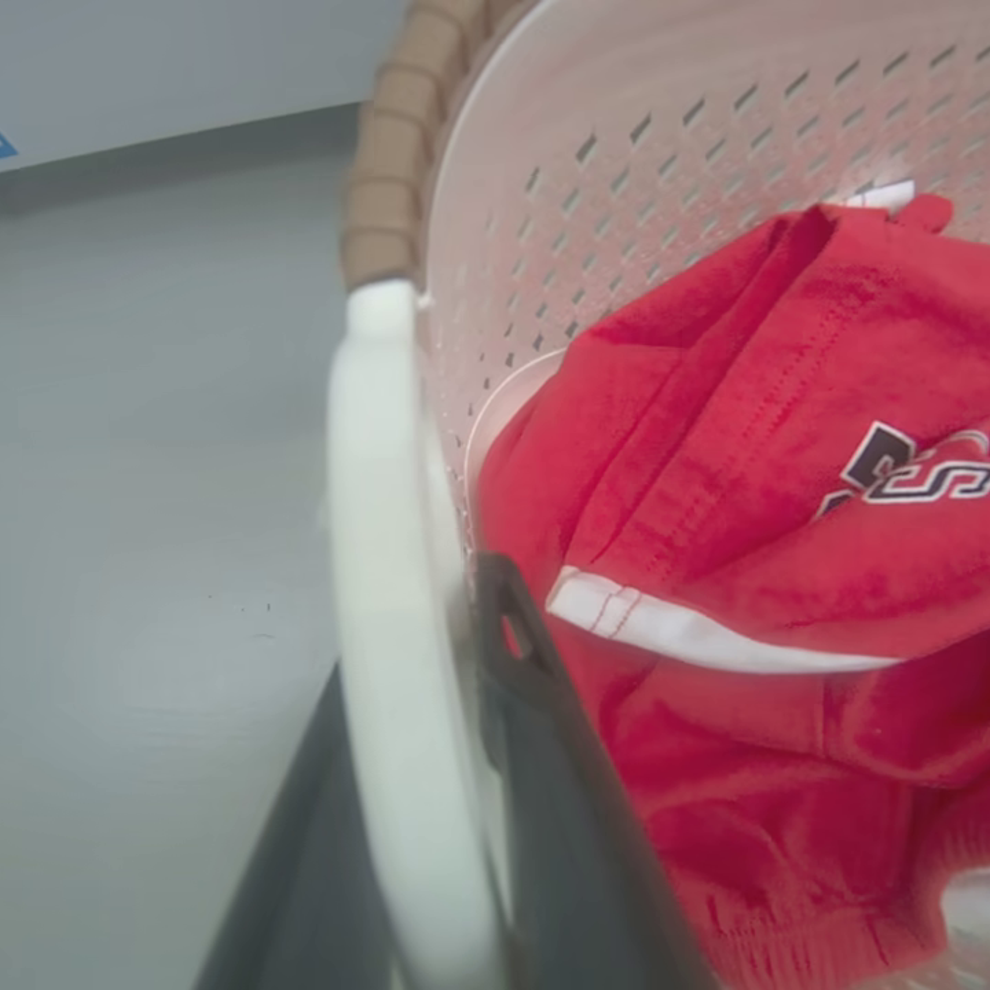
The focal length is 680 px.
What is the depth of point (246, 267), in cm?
30.5
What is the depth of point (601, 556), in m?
0.175
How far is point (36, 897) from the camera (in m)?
0.266
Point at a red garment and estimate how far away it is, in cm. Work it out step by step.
Pixel: (948, 634)
Edges: (878, 212), (950, 875)
Apparent size = sqrt((950 - 878)**2 + (875 - 212)**2) = 667 px
Actual size ~ 16.8 cm
Depth = focal length * actual size / apparent size = 680 * 16.8 / 667 = 17.1 cm
